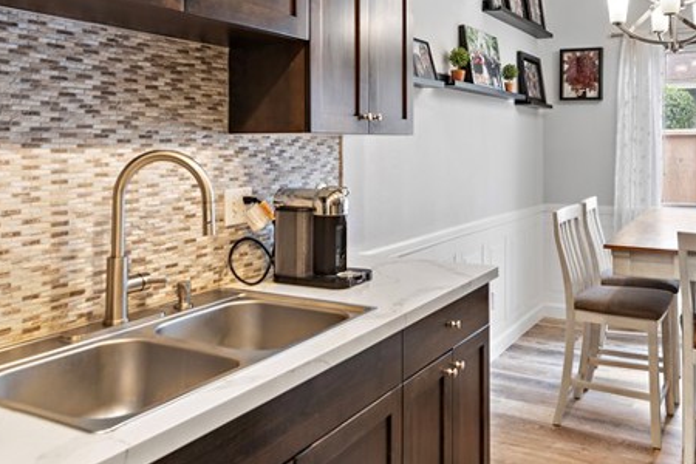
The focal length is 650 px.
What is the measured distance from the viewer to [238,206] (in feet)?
6.93

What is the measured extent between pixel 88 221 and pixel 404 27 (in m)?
1.29

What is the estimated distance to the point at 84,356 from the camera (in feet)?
5.02

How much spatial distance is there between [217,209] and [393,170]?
3.68 feet

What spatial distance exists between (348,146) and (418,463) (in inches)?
48.9

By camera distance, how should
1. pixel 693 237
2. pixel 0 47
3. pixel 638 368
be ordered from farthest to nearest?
pixel 638 368 → pixel 693 237 → pixel 0 47

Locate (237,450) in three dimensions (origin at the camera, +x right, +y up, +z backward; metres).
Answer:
(-0.19, -0.39, -1.26)

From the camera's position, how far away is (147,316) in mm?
1753

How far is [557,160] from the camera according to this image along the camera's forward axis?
4.88 meters

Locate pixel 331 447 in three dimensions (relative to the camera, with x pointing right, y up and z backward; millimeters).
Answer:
(-24, -464, -1508)

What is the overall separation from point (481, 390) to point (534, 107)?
9.47 feet

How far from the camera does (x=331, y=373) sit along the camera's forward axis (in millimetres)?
1487

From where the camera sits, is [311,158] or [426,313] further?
[311,158]

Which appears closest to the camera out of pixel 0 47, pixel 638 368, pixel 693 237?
pixel 0 47

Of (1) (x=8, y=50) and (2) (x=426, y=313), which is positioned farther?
(2) (x=426, y=313)

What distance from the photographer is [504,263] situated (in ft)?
13.8

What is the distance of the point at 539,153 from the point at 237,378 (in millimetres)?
4034

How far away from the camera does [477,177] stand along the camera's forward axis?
12.5 feet

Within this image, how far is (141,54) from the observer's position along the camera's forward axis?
5.75 feet

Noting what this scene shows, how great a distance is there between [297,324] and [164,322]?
335mm

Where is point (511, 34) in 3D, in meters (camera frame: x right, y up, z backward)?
(1.14, 1.36, -4.23)

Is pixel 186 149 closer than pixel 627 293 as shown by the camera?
Yes

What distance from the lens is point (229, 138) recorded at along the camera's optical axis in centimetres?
206
